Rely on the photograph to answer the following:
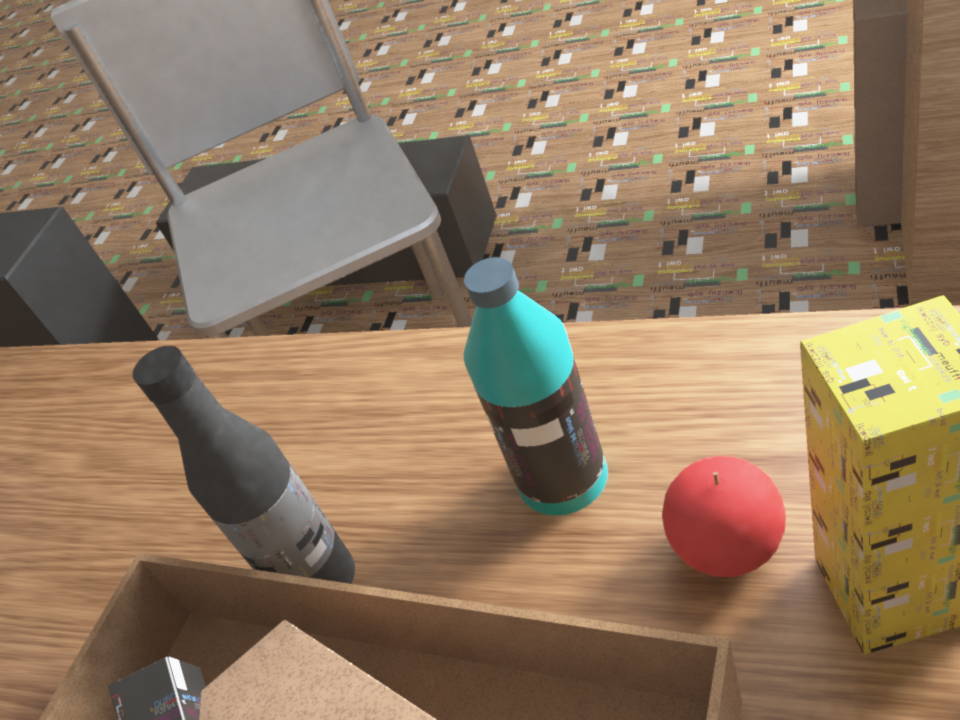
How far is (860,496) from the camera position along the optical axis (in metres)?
0.45

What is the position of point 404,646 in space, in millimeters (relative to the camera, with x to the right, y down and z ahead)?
(-50, 188, 637)

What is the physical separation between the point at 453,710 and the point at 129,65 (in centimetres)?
137.8

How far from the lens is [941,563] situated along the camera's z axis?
0.50 meters

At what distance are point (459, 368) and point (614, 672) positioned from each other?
317 millimetres

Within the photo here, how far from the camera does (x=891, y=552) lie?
488mm

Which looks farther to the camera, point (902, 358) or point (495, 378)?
point (495, 378)

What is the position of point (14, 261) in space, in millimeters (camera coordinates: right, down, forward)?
(-799, -169, 1665)

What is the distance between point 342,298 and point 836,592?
1.76m

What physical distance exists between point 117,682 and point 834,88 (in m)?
2.16

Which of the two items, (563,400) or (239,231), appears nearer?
(563,400)

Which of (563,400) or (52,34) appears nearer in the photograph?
(563,400)

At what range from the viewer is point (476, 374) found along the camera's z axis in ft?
1.97

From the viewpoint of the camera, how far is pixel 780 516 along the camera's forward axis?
583 mm

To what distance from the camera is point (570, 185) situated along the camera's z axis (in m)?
2.29

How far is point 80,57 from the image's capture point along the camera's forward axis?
1.60 m

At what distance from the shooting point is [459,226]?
6.736 feet
